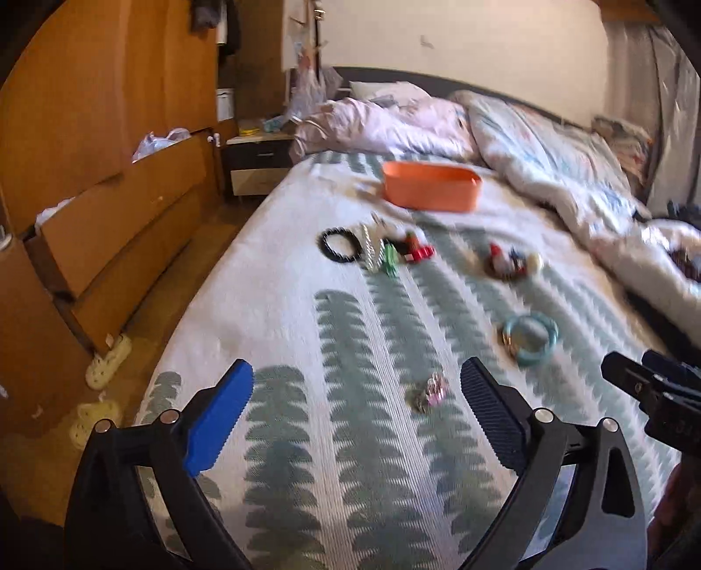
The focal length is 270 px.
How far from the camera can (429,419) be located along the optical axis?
18.8 cm

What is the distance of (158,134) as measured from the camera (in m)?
0.81

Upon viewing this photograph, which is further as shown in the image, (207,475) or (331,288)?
(331,288)

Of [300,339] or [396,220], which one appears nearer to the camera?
[300,339]

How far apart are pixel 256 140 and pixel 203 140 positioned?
12.28 inches

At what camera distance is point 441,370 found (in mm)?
228

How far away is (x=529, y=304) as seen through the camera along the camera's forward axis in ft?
0.94

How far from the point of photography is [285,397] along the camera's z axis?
0.19m

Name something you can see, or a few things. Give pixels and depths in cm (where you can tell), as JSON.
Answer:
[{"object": "black beaded bracelet", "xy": [341, 245]}, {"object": "orange rectangular plastic basket", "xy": [432, 187], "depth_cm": 46.1}, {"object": "brown wooden wardrobe", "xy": [101, 131]}]

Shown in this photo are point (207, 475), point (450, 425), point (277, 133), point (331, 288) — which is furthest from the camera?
point (277, 133)

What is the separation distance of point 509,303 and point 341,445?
0.26m

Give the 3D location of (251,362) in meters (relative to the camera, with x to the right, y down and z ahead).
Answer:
(-0.087, 0.067, 0.218)

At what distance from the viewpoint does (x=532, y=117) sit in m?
1.02

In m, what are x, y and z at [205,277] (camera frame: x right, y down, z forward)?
(-0.610, -0.033, 1.012)

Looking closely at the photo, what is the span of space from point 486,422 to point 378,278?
0.26m

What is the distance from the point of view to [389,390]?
0.686 ft

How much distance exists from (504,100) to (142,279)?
7.329ft

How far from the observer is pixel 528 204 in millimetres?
598
